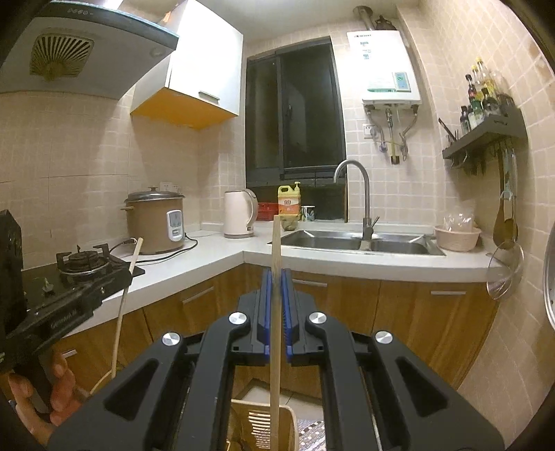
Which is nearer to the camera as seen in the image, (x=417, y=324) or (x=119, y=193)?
(x=417, y=324)

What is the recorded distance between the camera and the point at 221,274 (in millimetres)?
713

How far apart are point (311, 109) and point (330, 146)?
30.0 cm

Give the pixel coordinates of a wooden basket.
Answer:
[264,427]

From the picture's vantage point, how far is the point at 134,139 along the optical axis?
0.877 metres

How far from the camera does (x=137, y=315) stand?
0.422m

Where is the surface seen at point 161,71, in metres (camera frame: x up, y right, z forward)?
(0.693, -0.516, 0.664)

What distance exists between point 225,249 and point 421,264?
0.706 meters

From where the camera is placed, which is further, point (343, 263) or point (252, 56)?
point (252, 56)

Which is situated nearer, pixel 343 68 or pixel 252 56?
pixel 343 68

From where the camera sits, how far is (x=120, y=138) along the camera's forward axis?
2.619 feet

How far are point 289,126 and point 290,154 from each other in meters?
0.203

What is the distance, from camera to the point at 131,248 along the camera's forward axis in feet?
2.539

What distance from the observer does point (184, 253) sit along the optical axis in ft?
2.466

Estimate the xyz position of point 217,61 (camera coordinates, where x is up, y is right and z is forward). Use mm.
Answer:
(911, -329, 892)

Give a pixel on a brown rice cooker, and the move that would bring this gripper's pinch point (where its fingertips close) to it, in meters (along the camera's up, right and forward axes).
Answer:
(154, 222), offset (0.051, -0.463, 0.586)

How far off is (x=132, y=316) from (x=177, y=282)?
6.41 inches

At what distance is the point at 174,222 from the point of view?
2.544 feet

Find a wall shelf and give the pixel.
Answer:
(486,132)

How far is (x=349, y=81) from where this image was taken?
1.051m

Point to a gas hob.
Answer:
(83, 260)

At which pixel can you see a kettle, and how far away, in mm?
(239, 213), 1040 mm

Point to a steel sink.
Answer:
(354,239)
